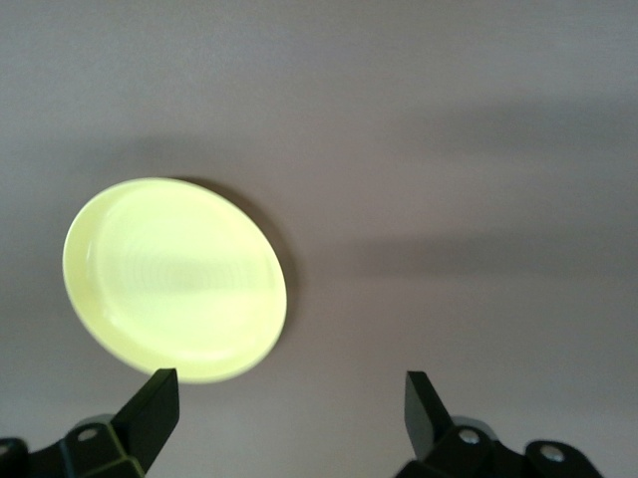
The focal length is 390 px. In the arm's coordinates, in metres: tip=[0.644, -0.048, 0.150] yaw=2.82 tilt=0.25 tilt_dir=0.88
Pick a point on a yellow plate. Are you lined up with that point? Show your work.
Yellow plate: at (173, 278)
Going straight down, the gripper lands at: (323, 249)
Offset right in the picture: about -0.127 m
Offset up in the picture: about -0.030 m
Picture right, in the arm's axes = (cos(yaw), sin(yaw)) = (cos(2.82), sin(2.82)) = (-0.949, 0.316)
Picture up, in the arm's axes = (-sin(yaw), cos(yaw)) = (-0.316, -0.949)
Move = offset right * picture right + offset up * picture up = -0.127 * (-0.949, 0.316) + (-0.030) * (-0.316, -0.949) = (0.130, -0.012) m
Target = tip + move = (0.644, -0.048) + (0.130, -0.012) = (0.774, -0.060) m
Length of the move = sqrt(0.130^2 + (-0.012)^2) = 0.131 m
Lined up (within 0.02 m)? 0.131 >= 0.02, so no
